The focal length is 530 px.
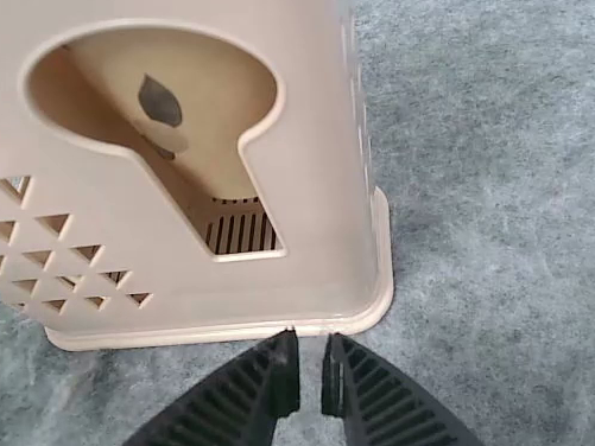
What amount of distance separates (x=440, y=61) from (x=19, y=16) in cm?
20.5

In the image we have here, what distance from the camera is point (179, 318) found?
0.197 meters

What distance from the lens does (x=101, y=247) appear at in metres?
0.161

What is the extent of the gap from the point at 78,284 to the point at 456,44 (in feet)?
0.670

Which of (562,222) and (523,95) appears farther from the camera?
(523,95)

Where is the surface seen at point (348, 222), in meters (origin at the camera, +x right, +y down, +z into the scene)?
(0.015, 0.000, 0.152)

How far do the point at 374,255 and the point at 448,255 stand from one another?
0.038m

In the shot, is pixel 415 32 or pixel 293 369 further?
pixel 415 32

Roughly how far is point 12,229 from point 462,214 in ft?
0.501

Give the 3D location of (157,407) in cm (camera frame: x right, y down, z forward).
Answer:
(-4.9, 6.5, 19.1)

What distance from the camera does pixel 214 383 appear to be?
0.345ft

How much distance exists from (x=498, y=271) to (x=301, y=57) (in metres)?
0.121

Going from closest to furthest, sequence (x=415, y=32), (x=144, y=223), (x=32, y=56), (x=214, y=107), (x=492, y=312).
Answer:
1. (x=32, y=56)
2. (x=214, y=107)
3. (x=144, y=223)
4. (x=492, y=312)
5. (x=415, y=32)

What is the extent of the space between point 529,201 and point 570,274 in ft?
0.114

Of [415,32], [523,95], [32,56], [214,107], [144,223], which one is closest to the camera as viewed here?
[32,56]

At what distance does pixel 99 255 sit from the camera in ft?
0.536

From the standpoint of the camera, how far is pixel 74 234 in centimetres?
15.5

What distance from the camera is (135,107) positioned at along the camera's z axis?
5.18 inches

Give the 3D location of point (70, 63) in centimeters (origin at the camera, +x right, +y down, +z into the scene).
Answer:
(-4.9, -3.5, 12.3)

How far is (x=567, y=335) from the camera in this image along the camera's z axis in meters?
0.172

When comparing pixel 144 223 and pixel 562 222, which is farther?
pixel 562 222

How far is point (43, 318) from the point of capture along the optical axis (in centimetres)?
19.9

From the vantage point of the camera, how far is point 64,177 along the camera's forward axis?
0.135m
